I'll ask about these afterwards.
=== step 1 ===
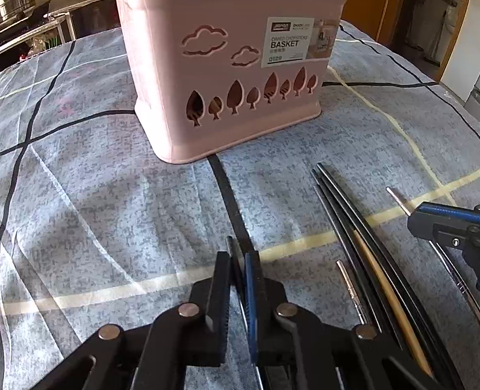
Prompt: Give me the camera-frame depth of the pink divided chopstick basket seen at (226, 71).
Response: It's roughly 14 cm from the lens.

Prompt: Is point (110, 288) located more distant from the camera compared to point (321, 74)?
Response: No

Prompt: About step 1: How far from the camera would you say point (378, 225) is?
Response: Its depth is about 14 cm.

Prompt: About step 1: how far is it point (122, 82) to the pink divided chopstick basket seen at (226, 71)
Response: Roughly 15 cm.

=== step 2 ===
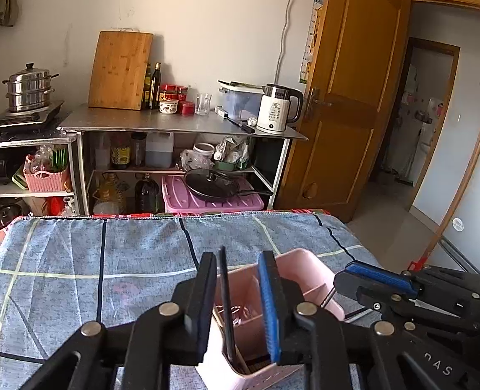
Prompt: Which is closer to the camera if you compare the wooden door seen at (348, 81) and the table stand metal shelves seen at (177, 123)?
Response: The table stand metal shelves are closest.

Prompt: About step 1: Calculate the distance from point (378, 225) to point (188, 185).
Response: It comes to 12 cm.

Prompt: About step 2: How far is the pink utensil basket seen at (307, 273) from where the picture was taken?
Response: Around 29 cm.

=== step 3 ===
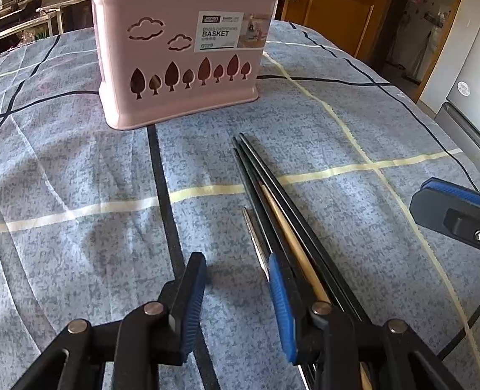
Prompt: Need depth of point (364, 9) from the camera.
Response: It's about 121 cm away.

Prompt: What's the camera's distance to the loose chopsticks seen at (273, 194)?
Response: I'd estimate 16 cm.

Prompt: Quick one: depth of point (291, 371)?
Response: The depth is 10 cm.

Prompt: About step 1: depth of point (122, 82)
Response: That's 23 cm.

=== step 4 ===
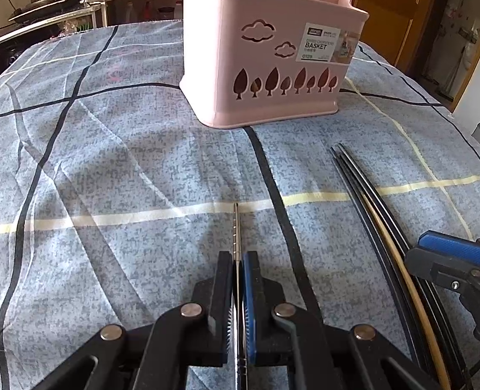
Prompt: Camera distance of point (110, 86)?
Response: Roughly 22 cm.

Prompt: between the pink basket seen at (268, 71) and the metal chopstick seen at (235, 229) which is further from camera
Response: I think the pink basket.

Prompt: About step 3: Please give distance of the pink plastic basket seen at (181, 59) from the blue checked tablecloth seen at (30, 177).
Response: Best guess: 14 cm.

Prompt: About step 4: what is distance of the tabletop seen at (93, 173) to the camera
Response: 15 cm or so.

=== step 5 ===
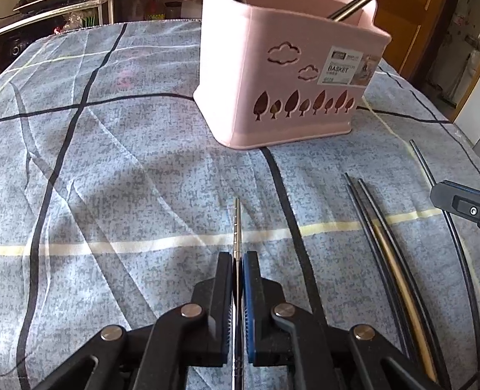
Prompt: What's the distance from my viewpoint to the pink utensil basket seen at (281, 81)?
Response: I'd estimate 17 cm.

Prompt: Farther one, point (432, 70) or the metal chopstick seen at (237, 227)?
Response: The farther one is point (432, 70).

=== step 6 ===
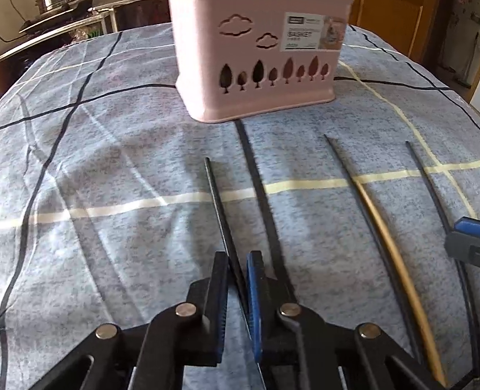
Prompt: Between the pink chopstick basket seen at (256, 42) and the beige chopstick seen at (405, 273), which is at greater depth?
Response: The pink chopstick basket is more distant.

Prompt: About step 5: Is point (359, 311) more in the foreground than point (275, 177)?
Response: Yes

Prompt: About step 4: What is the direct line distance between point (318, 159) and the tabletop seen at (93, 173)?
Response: They're about 16 cm apart.

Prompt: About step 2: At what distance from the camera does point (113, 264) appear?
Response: I'd say 38 cm.

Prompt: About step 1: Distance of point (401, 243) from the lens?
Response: Its depth is about 14 cm.

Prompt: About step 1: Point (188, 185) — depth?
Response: 15 cm from the camera.

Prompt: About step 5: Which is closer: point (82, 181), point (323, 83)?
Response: Point (82, 181) is nearer.

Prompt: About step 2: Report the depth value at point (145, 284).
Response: Roughly 36 cm from the viewpoint.

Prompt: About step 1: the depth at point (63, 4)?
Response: 72 cm or so.

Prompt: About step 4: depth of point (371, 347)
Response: 6 cm from the camera.

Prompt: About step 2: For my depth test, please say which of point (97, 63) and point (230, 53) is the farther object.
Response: The farther one is point (230, 53).

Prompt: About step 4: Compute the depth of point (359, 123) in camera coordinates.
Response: Around 23 cm.

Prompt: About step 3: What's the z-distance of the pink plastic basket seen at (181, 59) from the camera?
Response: About 17 cm.

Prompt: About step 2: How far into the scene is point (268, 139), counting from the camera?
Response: Somewhere near 160 cm.

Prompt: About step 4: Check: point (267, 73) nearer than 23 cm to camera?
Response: Yes

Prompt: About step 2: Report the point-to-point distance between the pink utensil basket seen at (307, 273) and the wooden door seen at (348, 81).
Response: Around 144 cm.

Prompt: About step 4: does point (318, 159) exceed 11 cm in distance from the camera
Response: Yes

